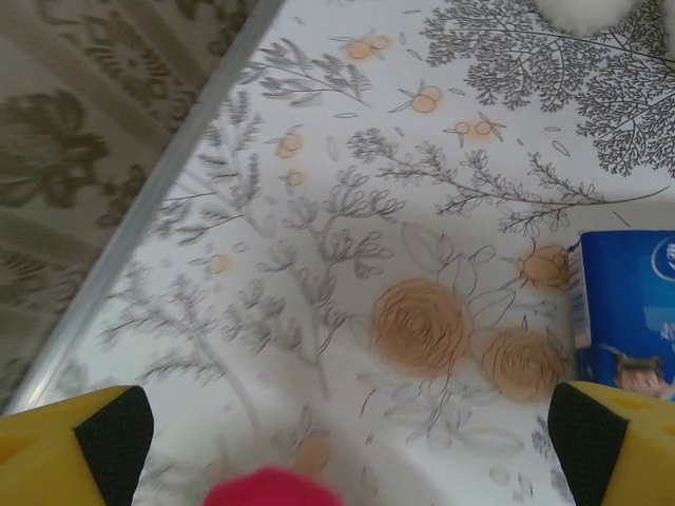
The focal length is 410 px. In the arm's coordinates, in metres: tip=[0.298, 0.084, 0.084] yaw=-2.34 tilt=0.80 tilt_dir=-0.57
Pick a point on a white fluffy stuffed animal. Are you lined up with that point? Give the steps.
White fluffy stuffed animal: pixel (582, 18)
Going straight down, the gripper lands at: (384, 398)
Error right in the image ~ 0.094 m
Error up in the image ~ 0.152 m
Image right, in the arm's axes = (cos(yaw), sin(yaw)) = (cos(-2.34), sin(-2.34)) = (-0.696, -0.718)
Image up, in the arm's axes = (-sin(yaw), cos(yaw)) = (0.718, -0.696)
Move = error right * image right + error up * image up = 0.094 * (-0.696, -0.718) + 0.152 * (0.718, -0.696) = (0.044, -0.173) m
Goal = tip + move = (0.298, 0.084) + (0.044, -0.173) = (0.342, -0.089) m
Length of the move = sqrt(0.044**2 + (-0.173)**2) = 0.179 m
Lined up (within 0.02 m)? 0.179 >= 0.02, so no
